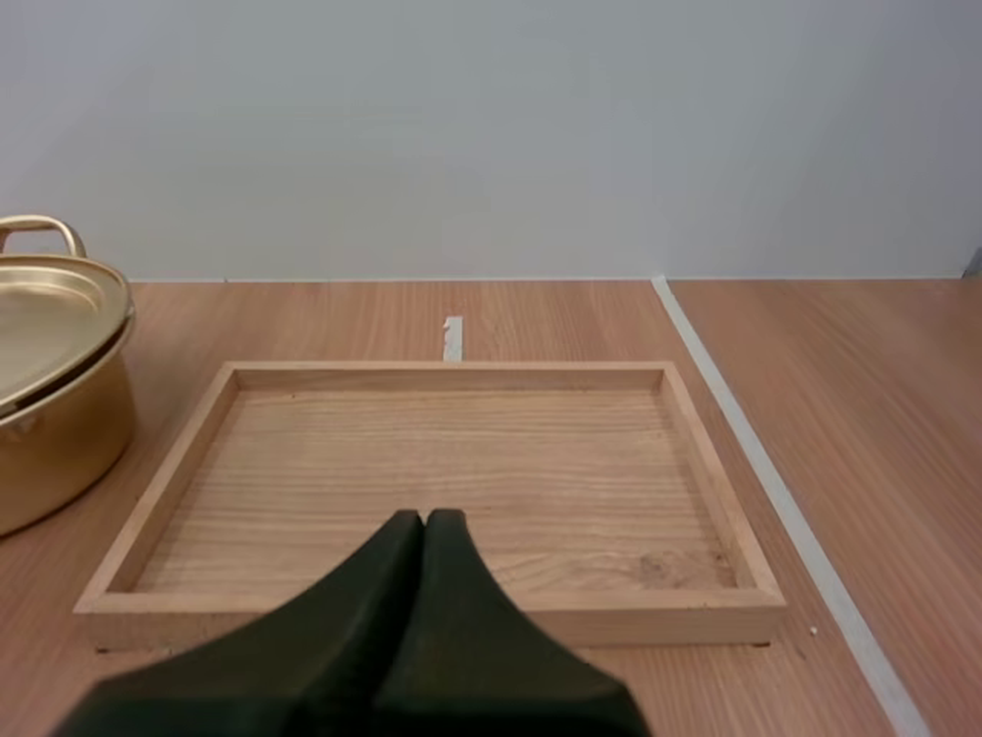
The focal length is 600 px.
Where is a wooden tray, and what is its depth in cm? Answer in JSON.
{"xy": [585, 475], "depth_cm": 29.3}
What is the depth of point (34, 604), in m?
0.241
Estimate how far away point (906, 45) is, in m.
0.382
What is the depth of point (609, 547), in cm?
25.8
